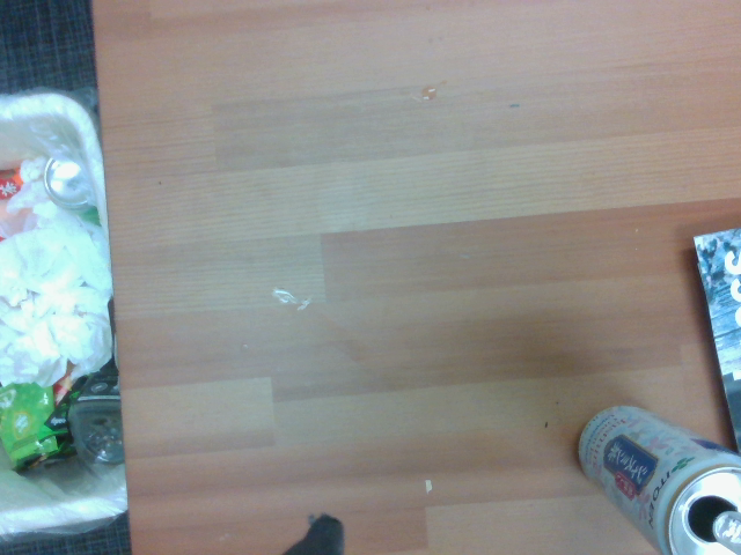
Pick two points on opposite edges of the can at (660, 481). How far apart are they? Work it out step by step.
Real span ≈ 5.3 cm
Opposite edges: (638, 528), (685, 430)
Span in pixels = √((685 − 638)² + (528 − 430)²) = 109 px
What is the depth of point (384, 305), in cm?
43.7
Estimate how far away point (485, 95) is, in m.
0.441
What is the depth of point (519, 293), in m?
0.435
